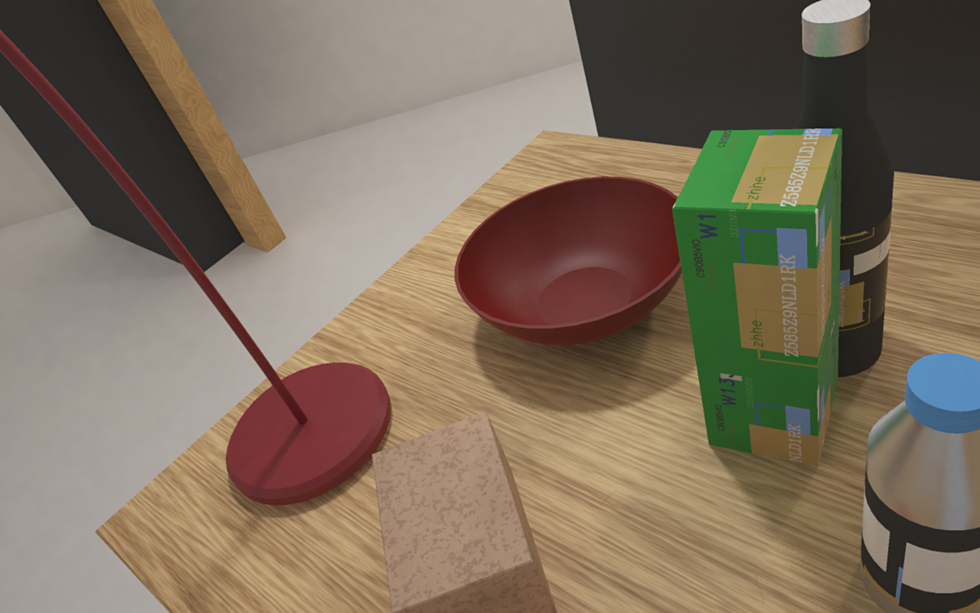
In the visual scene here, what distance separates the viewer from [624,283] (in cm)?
60.2

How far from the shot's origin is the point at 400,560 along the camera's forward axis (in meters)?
0.395

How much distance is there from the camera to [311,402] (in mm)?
580

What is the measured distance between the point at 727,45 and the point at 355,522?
1.959 ft

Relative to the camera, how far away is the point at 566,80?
255.1 cm

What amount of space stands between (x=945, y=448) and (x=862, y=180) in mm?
161

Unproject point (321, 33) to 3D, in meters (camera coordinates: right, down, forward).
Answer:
(-0.588, -0.950, 2.556)

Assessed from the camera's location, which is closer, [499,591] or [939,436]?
[939,436]

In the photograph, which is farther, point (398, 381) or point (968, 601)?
point (398, 381)

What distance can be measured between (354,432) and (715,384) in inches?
10.34

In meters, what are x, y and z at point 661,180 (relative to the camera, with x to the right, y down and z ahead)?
(0.165, -0.121, 0.706)

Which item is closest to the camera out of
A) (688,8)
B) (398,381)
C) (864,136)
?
(864,136)

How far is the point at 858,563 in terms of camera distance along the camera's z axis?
1.266ft

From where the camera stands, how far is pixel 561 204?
2.117ft

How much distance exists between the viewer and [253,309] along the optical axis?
2016 millimetres

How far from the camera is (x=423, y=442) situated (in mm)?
455

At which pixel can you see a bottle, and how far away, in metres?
[926,493], 0.293 metres

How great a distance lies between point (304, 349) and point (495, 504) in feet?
1.053
